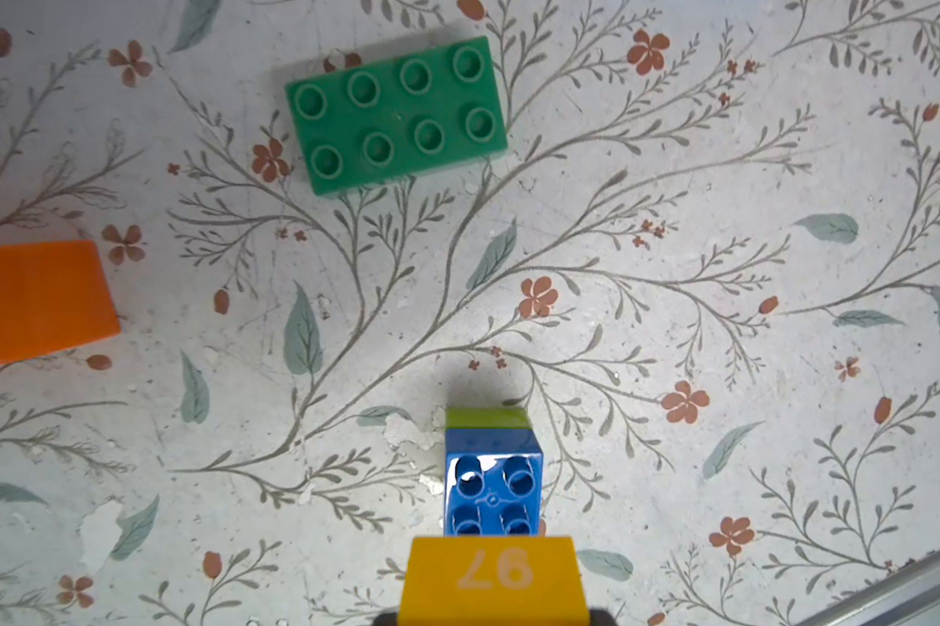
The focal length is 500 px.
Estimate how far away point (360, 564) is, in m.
0.206
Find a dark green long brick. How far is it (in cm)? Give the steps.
Pixel: (398, 117)
Edges: (300, 141), (497, 93)
Apparent size = √((497 − 300)² + (141 − 93)²) = 203 px
Physical size ≈ 6.3 cm
Depth = focal length × physical size ÷ apparent size = 500 × 6.3 ÷ 203 = 15.5 cm
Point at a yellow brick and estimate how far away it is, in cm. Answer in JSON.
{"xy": [492, 599], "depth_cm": 8.2}
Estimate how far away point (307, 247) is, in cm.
17.8
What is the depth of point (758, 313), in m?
0.195
